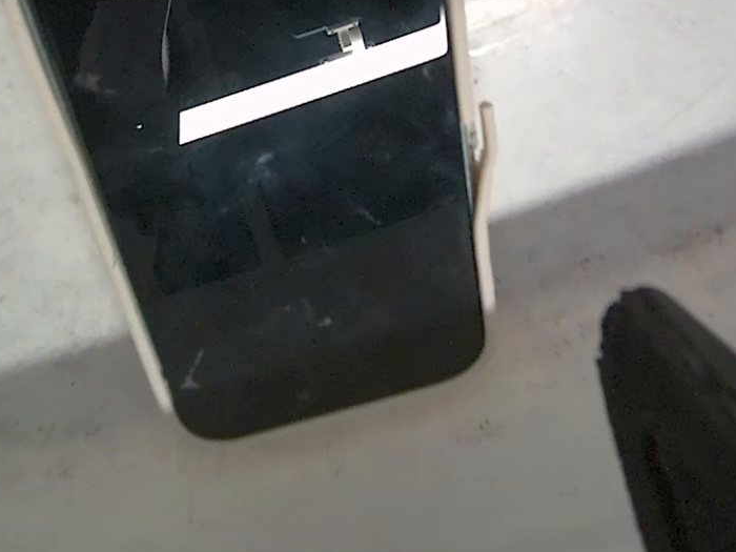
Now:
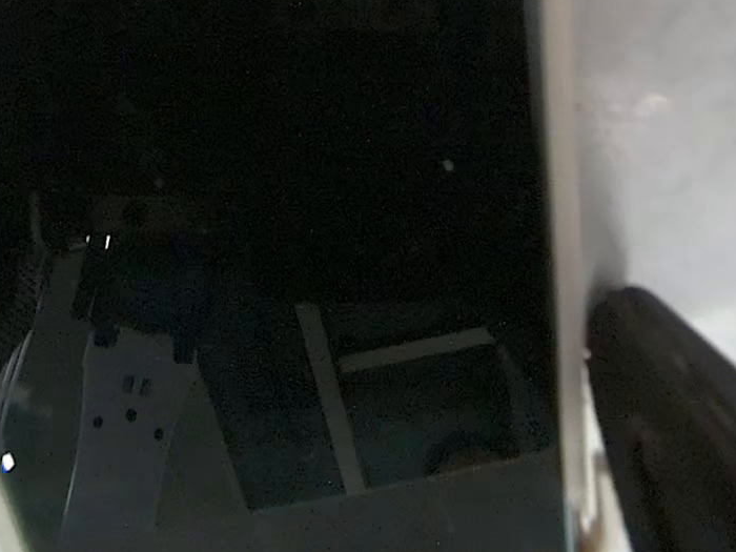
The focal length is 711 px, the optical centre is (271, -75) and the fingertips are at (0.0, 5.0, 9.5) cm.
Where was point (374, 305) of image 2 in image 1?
[328, 2]
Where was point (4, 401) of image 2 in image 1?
[81, 85]
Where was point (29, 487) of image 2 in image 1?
[99, 153]
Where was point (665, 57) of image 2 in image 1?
out of view
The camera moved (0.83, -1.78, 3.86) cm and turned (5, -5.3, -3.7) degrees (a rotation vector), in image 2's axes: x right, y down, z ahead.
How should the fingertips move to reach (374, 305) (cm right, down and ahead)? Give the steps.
Same point in image 1: (328, 2)
Lens distortion: small
With the camera's turn undone = (328, 2) rotated by (-5, 5.3, 3.7) degrees = (389, 73)
Parallax in y = 73 - 305 = -232 px
Pixels from centre = 73 - (-75) = 148 px
Depth = (focal length · move down - pixels from centre · move ahead) / parallax = (711 · (-1.78) - 148 · 3.86) / (-232) = (-1265.58 - 571.28) / (-232) = -1836.86 / (-232) = 7.9 cm
Right of the camera ≈ 1.2 cm
Down from the camera ≈ 4.0 cm
Offset = (right, down, depth) - fingertips = (1.2, 4.0, 7.9) - (0.0, 5.0, 9.5) = (1.2, -1.0, -1.6) cm
If I closed now, would that point be between the fingertips? maybe
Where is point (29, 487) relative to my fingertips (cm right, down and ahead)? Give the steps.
Same point in image 1: (99, 153)
Lens distortion: small
With the camera's turn undone = (99, 153) rotated by (-5, 5.3, 3.7) degrees = (147, 209)
Parallax in y = 209 - 487 = -278 px
Pixels from centre = 209 - (-75) = 284 px
Depth = (focal length · move down - pixels from centre · move ahead) / parallax = (711 · (-1.78) - 284 · 3.86) / (-278) = (-1265.58 - 1096.24) / (-278) = -2361.82 / (-278) = 8.5 cm
Right of the camera ≈ -2.9 cm
Down from the camera ≈ 6.3 cm
Offset = (right, down, depth) - fingertips = (-2.9, 6.3, 8.5) - (0.0, 5.0, 9.5) = (-2.9, 1.3, -1.0) cm
If I closed now, would that point be between the fingertips? maybe
